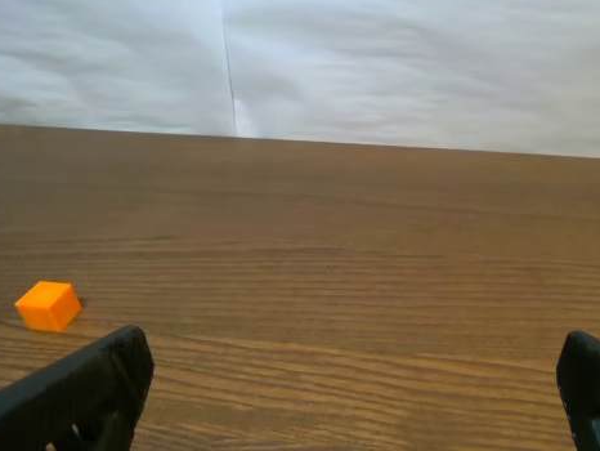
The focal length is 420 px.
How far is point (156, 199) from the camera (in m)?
0.490
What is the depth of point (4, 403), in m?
0.066
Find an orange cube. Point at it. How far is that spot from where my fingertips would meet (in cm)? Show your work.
Where the fingertips would meet: pixel (354, 353), depth ≈ 9.9 cm
Orange cube: pixel (48, 304), depth ≈ 31.0 cm
Ahead = object depth - fingertip depth = 31.0 - 9.9 = 21.1 cm
Right of the fingertips ≈ -22.7 cm
Down from the fingertips ≈ 3.0 cm
Straight-line distance = √(ahead² + right² + down²) = √(21.1² + (-22.7)² + 3.0²) = 31.1 cm
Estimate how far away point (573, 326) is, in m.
0.339
